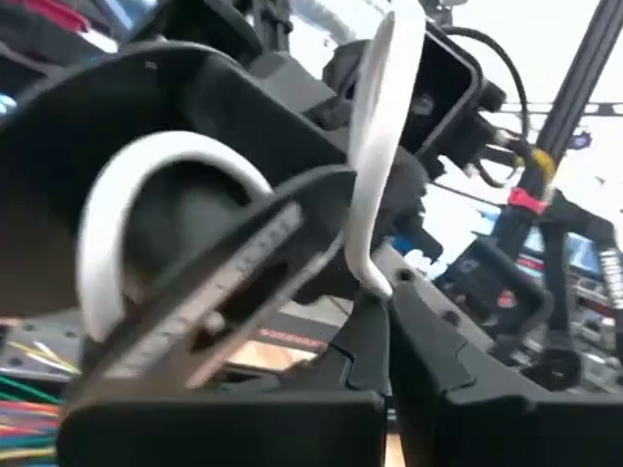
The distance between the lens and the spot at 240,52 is 173 mm.
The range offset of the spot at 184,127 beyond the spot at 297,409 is 50 mm.
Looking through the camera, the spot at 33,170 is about 74 mm away.
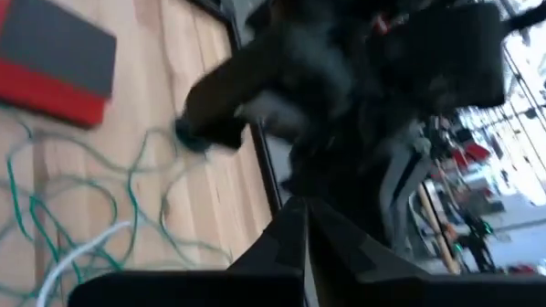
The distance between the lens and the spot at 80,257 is 281 mm.
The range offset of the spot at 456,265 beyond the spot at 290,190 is 1870 mm.
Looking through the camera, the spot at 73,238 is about 282 mm away.
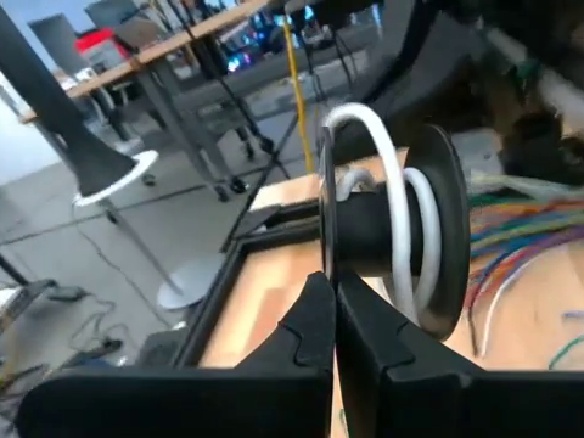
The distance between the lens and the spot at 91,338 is 1957 mm.
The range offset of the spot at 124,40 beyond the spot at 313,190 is 1807 mm.
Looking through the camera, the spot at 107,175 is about 1583 mm away.
